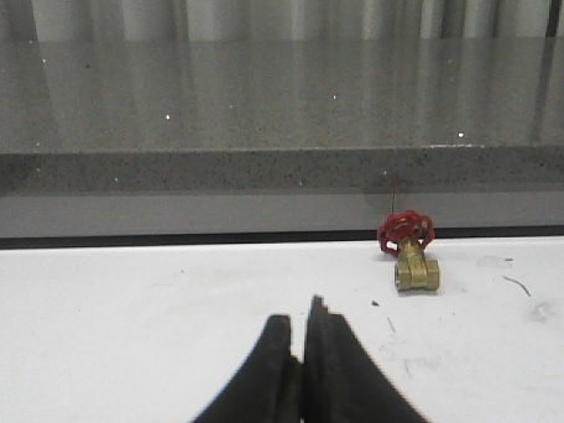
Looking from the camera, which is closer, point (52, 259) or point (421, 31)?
point (52, 259)

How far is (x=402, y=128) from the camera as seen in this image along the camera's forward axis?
0.595 m

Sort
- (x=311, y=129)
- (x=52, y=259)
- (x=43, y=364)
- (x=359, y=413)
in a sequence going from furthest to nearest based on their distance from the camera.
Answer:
1. (x=311, y=129)
2. (x=52, y=259)
3. (x=43, y=364)
4. (x=359, y=413)

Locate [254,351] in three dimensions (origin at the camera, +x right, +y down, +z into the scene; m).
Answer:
(-0.005, 0.025, 0.107)

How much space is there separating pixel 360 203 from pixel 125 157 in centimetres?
21.9

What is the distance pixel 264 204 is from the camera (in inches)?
22.58

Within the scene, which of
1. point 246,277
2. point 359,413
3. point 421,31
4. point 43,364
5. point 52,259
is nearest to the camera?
point 359,413

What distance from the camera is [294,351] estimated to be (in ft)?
1.392

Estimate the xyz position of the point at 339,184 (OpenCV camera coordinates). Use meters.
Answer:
(0.053, -0.025, 0.559)

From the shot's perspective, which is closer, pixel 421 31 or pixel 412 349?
pixel 412 349

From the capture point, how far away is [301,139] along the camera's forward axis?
570 millimetres

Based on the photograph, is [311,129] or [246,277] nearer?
[246,277]

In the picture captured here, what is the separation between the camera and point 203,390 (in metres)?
0.392

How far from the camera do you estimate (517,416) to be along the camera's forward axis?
363 millimetres

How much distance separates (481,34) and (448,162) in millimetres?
686

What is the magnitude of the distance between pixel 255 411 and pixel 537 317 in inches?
16.77

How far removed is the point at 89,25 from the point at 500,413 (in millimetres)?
1031

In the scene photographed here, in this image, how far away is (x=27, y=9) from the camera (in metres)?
1.133

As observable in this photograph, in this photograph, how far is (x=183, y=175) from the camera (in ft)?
1.827

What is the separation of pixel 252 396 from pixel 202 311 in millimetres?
395

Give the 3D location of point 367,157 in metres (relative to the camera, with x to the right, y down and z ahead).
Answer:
(0.078, -0.049, 0.546)

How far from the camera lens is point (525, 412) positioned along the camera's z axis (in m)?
0.365

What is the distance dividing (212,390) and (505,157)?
332 millimetres
